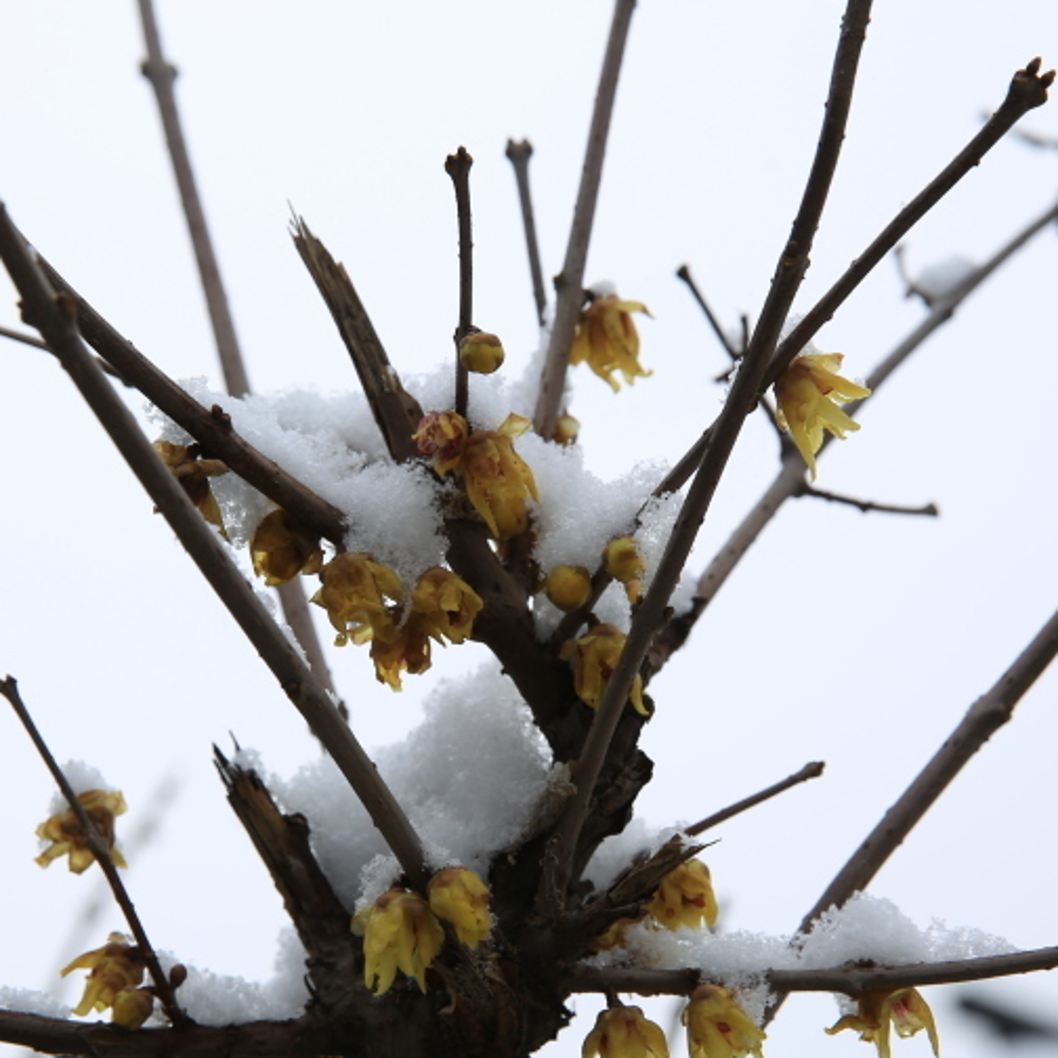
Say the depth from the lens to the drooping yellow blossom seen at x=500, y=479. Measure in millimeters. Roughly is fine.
389mm.
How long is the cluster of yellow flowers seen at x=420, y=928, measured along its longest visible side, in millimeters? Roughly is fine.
Probably 30mm.
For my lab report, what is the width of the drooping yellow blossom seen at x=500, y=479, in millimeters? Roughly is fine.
It's about 20mm across.
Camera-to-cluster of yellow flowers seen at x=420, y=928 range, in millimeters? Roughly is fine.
Approximately 373mm.
